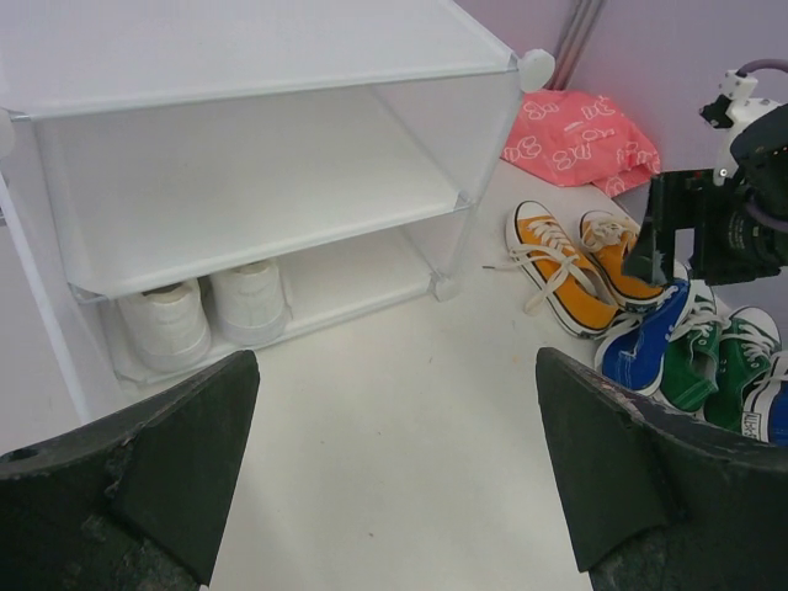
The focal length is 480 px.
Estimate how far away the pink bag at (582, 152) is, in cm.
92.3
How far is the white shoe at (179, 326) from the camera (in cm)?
44.9
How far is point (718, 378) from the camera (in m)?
0.603
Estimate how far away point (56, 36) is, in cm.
31.9
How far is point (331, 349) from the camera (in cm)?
57.7
